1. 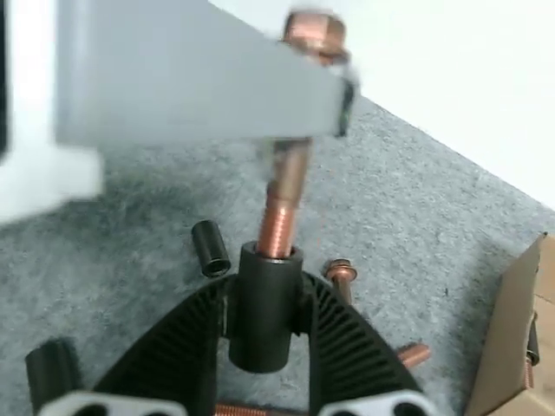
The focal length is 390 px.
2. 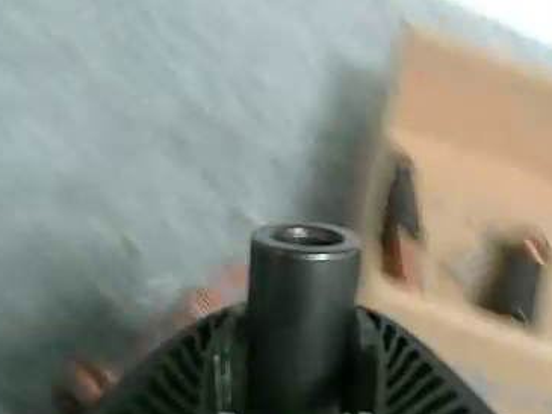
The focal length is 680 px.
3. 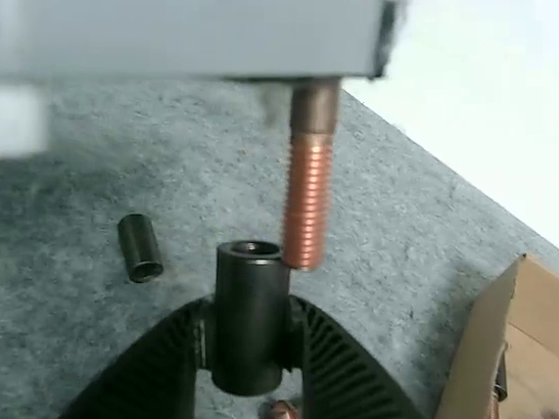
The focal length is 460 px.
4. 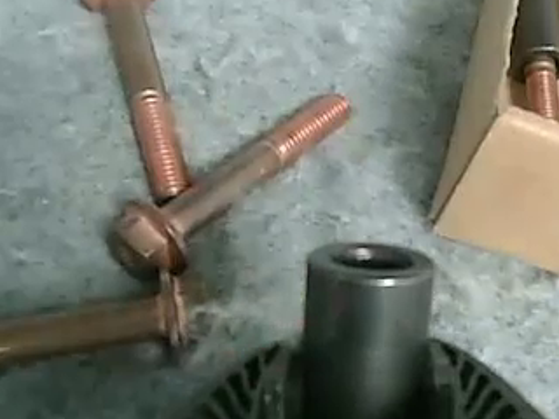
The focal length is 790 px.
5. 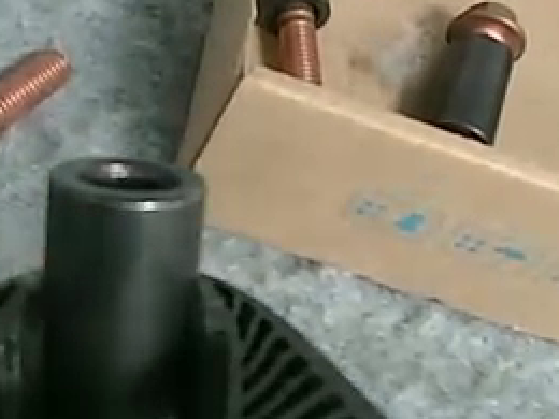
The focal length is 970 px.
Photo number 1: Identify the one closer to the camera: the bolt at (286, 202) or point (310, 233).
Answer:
the bolt at (286, 202)
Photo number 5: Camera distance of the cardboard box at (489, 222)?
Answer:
about 20.0 cm
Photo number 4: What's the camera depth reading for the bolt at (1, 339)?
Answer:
about 17.2 cm
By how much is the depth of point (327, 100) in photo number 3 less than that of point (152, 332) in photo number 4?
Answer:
9.1 cm
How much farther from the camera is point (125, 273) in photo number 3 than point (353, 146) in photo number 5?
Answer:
4.7 cm
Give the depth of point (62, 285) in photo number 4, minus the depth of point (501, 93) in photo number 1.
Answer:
-21.4 cm
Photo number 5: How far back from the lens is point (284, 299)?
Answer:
about 21.5 cm
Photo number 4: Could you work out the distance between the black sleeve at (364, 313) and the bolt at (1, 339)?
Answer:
about 9.2 cm
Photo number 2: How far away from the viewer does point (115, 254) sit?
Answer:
about 23.6 cm
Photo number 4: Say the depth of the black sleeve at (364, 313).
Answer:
about 11.0 cm
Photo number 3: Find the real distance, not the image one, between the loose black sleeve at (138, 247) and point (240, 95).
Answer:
about 21.3 cm
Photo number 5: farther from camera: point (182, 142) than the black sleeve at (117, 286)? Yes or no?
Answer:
yes
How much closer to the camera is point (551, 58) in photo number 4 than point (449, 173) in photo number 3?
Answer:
22.5 cm
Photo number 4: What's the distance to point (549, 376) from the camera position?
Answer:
about 18.8 cm
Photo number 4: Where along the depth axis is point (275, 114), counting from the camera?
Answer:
about 21.9 cm
